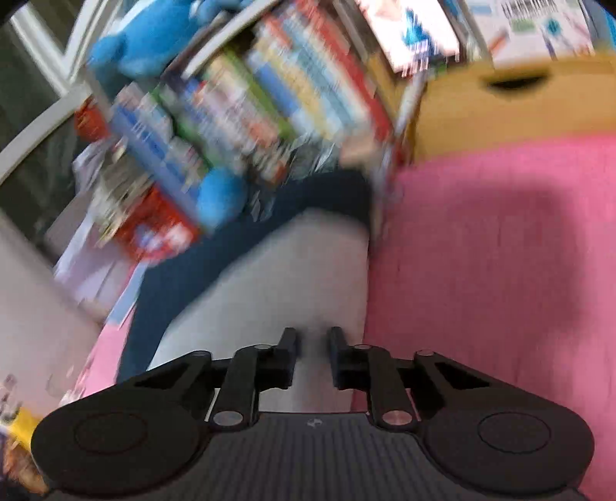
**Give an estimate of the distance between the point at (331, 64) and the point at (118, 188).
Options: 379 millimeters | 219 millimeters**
379 millimeters

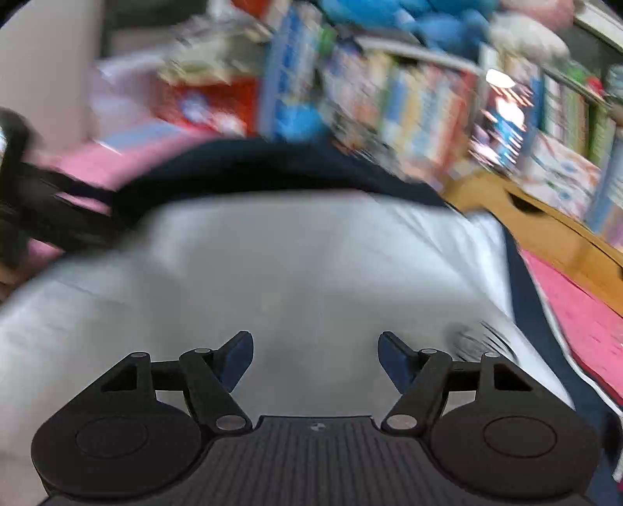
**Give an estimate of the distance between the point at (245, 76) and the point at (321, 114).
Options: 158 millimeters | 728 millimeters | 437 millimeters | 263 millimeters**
158 millimeters

